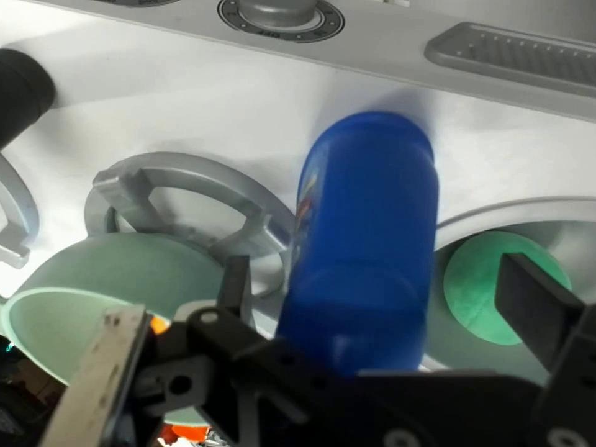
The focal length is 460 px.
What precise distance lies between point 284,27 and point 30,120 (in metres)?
0.118

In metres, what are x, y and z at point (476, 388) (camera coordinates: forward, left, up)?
(0.091, -0.035, -0.033)

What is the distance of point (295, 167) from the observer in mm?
205

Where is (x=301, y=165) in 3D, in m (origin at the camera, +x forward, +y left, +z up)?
(0.204, -0.001, 0.026)

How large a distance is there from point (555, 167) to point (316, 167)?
0.094 metres

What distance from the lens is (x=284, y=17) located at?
0.643 feet

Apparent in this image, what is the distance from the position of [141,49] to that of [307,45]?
0.067 m

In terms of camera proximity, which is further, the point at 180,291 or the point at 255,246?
the point at 255,246

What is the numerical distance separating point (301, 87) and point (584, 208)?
0.413 feet

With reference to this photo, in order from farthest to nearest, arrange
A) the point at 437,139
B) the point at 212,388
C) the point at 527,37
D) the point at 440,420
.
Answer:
1. the point at 527,37
2. the point at 437,139
3. the point at 212,388
4. the point at 440,420

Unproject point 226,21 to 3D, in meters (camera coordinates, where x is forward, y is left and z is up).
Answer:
(0.190, 0.030, 0.085)

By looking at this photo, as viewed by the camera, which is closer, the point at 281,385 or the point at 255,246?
the point at 281,385

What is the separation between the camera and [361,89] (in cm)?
17.4

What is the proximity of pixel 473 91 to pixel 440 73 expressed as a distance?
15mm

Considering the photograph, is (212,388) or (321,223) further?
(321,223)

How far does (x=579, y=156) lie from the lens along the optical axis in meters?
0.174

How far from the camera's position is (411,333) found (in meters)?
0.129

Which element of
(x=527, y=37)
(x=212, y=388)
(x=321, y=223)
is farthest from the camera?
(x=527, y=37)

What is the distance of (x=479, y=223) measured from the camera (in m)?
0.202

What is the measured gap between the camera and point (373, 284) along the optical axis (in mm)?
130

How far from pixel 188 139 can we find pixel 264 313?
10.8 centimetres

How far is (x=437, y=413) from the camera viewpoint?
0.085 meters

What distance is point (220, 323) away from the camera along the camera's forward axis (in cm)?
11.2
